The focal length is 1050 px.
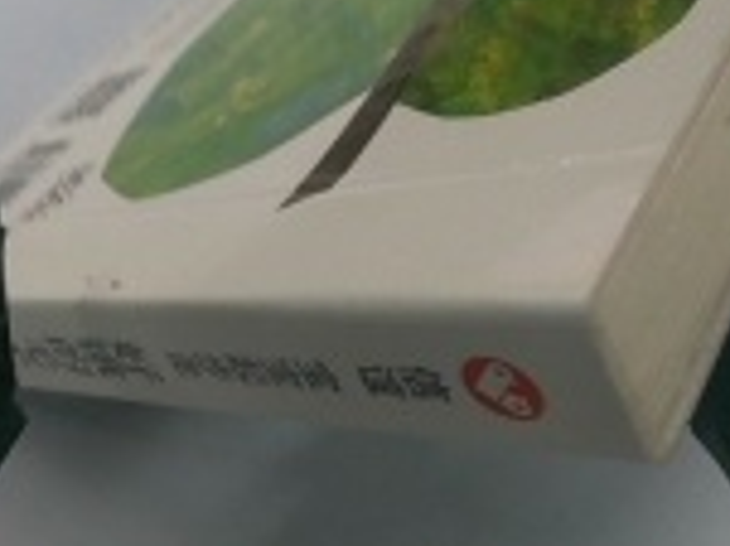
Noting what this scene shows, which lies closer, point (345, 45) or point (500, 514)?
point (345, 45)

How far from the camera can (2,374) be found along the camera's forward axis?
9.7 centimetres

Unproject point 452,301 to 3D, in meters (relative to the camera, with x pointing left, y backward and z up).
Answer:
(-0.006, -0.078, -0.002)

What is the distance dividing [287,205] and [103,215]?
0.041 m

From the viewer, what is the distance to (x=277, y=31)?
164 mm

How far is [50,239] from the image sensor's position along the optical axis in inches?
5.27

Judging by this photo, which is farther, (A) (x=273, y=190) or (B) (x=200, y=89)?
(B) (x=200, y=89)

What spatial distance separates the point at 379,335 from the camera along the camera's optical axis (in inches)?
3.29

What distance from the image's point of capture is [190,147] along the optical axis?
0.445ft

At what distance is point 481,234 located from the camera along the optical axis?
8.2 cm

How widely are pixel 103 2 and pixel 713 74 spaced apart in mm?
161

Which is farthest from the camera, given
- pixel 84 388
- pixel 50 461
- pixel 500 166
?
pixel 50 461

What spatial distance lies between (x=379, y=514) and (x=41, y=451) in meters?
0.053

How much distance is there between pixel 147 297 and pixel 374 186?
0.080 feet

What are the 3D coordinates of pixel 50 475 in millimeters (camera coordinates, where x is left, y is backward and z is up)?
(49, -158, -31)

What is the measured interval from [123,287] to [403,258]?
3.4cm

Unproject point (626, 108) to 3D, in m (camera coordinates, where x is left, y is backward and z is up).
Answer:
(-0.021, -0.086, 0.013)

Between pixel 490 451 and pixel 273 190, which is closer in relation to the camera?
pixel 273 190

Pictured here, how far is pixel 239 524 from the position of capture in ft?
0.519

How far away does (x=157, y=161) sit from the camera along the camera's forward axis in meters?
0.138

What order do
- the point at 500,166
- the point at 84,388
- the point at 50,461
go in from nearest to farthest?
the point at 500,166, the point at 84,388, the point at 50,461

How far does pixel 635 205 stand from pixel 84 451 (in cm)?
11.1

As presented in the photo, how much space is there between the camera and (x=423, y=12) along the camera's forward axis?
0.130m
